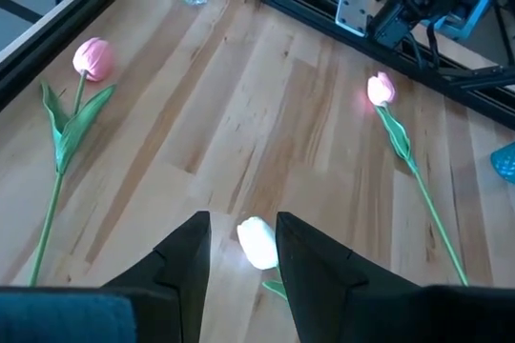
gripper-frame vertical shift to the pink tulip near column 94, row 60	Up 5.7 centimetres
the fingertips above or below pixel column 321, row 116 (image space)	Below
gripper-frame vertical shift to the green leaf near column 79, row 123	Up 0.4 centimetres
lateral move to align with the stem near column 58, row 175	Left 14.6 centimetres
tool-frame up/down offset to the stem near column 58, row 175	Down 3.4 centimetres
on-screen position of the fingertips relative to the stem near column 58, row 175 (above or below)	Below
